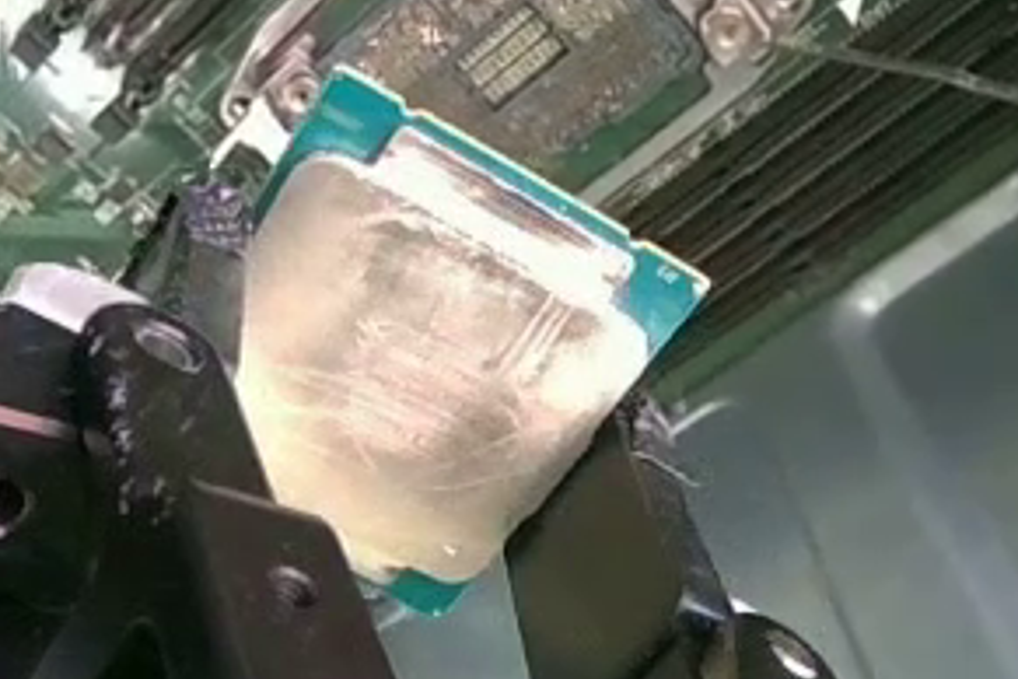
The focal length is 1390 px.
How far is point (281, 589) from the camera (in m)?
0.087
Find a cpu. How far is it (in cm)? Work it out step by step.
Location: (446, 369)
Endpoints: (246, 258), (580, 457)
Apparent size = sqrt((580 - 246)^2 + (457 - 258)^2) = 389 px
Actual size ≈ 4.1 cm
Depth = focal length * actual size / apparent size = 1390 * 4.1 / 389 = 14.7 cm
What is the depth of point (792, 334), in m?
0.310
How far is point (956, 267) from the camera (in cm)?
29.1
